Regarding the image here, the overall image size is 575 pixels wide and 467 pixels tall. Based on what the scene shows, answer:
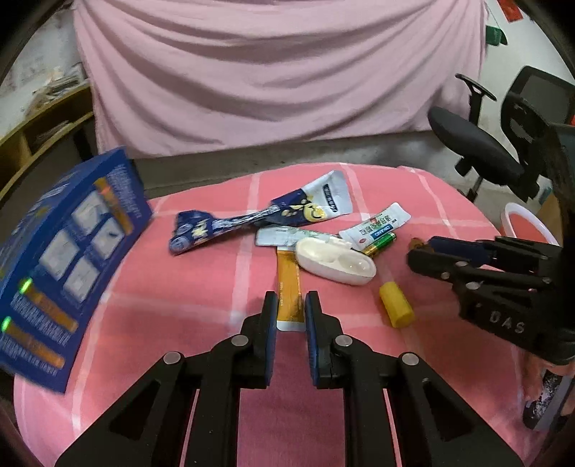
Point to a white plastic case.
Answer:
(334,261)

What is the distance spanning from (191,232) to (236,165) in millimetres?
975

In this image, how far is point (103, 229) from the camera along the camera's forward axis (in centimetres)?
11.7

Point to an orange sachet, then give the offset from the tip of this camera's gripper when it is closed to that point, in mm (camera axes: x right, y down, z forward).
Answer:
(289,284), offset (0, -9, 6)

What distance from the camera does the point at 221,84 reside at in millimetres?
647

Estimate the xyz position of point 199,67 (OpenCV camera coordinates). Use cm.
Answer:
(-33.4, -65.3, 57.6)

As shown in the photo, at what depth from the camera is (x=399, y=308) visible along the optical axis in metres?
0.117

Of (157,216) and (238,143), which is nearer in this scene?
(157,216)

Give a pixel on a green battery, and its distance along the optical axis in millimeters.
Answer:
(380, 243), 167 millimeters

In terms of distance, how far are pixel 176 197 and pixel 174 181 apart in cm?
98.8

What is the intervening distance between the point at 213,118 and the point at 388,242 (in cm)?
85.4

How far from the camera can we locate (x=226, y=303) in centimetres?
12.6

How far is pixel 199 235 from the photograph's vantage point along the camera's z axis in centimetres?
13.7

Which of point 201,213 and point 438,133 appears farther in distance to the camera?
point 438,133

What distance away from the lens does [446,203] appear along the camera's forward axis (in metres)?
0.213

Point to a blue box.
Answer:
(68, 259)

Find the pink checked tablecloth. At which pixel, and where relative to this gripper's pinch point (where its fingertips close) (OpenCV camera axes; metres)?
(179, 323), offset (-0.064, 0.013, -0.018)

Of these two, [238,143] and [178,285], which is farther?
[238,143]

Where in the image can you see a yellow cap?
(395, 309)

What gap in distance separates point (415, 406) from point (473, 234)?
0.733 ft

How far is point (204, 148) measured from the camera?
82.4 centimetres

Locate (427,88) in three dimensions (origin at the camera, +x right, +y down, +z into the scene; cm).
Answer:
(62.7, -69.8, 66.5)

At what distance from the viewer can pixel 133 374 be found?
0.282 feet
